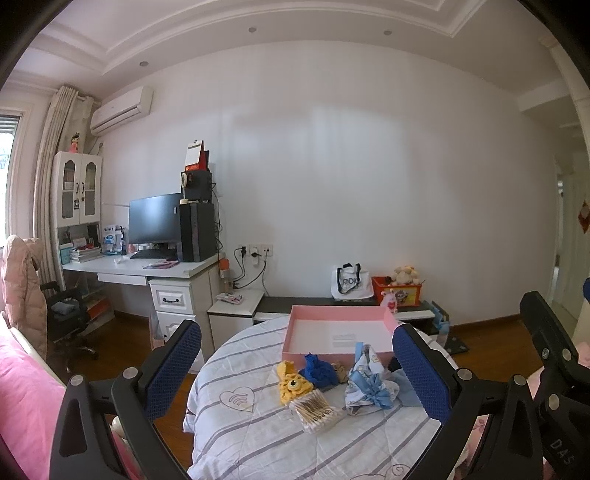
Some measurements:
camera depth of pixel (x=177, y=285) (feet): 4.3
depth at pixel (x=270, y=207) (feet): 5.5
pixel (x=371, y=174) depth value (feet): 5.0
pixel (x=470, y=131) depth from viewpoint (feet): 4.2
camera-to-pixel (x=151, y=137) distance (feet): 5.7
measured distance pixel (x=177, y=285) to pixel (x=270, y=207) (feet): 2.8
